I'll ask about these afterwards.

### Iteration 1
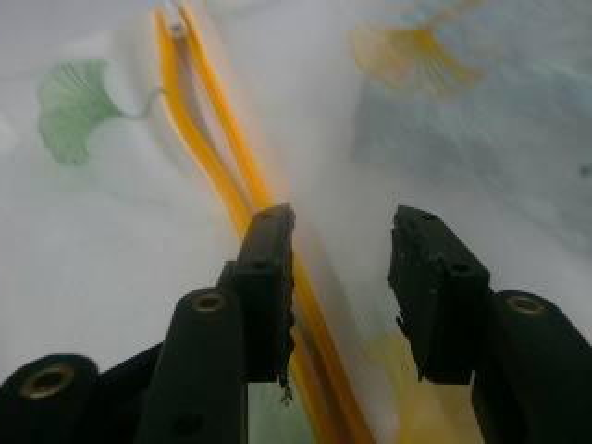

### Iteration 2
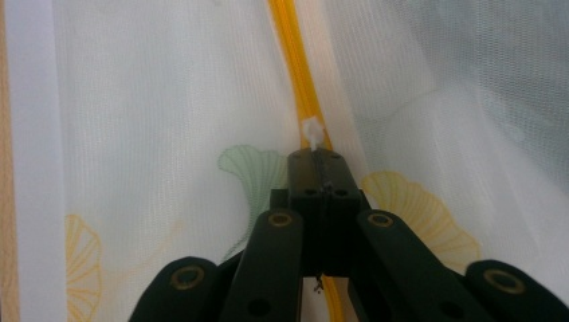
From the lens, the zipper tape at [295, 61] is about 11.1 cm away.
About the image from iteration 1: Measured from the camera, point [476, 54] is 16.7 cm away.
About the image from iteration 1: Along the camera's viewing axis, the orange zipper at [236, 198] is 14.6 cm out.
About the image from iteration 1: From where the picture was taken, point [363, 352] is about 12.0 cm away.
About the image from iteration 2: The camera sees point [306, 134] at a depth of 10.8 cm.
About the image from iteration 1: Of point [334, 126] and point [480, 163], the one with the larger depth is point [334, 126].
